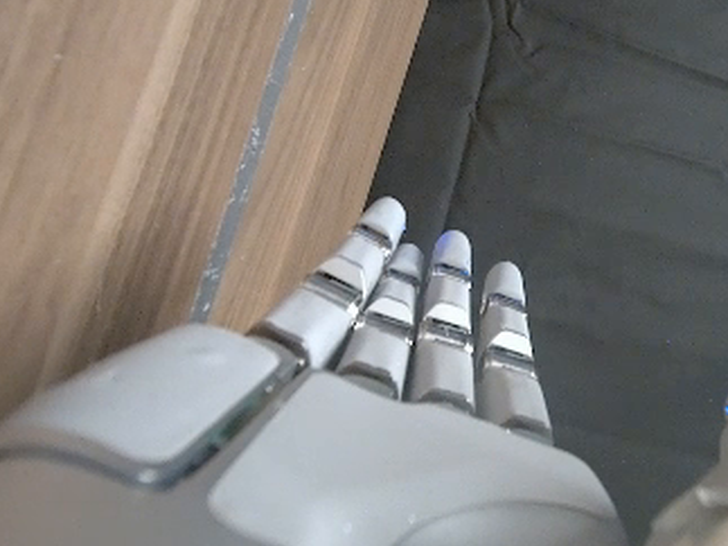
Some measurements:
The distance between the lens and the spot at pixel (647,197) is 0.49 m.
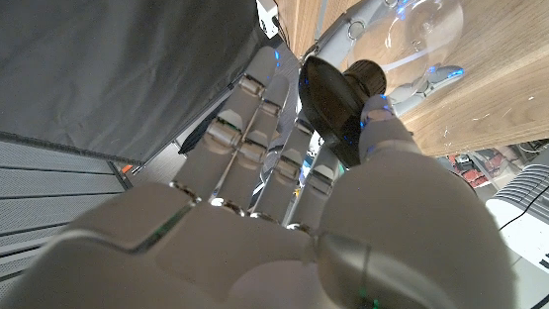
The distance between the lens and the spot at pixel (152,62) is 0.69 m.
